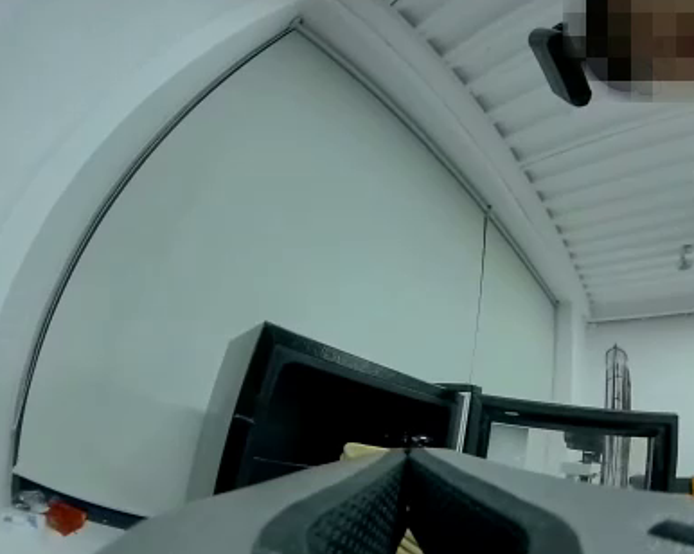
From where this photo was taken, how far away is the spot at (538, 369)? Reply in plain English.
From the look of it, the spot at (538, 369) is 2.14 m from the camera.
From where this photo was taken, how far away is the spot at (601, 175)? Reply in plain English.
From the look of it, the spot at (601, 175) is 1.66 m from the camera.
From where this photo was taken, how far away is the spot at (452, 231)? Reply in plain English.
From the look of it, the spot at (452, 231) is 1.70 m from the camera.
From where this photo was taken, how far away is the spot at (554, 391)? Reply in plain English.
From the look of it, the spot at (554, 391) is 2.32 m from the camera.
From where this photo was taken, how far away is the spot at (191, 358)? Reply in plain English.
From the look of it, the spot at (191, 358) is 0.77 m from the camera.
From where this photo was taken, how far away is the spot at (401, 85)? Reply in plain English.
From the look of it, the spot at (401, 85) is 1.52 m from the camera.
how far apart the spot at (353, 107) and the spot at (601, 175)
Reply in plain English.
From the spot at (353, 107) to the spot at (601, 175) it is 2.08 m.
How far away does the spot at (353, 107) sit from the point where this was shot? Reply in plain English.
The camera is separated from the spot at (353, 107) by 1.43 m.
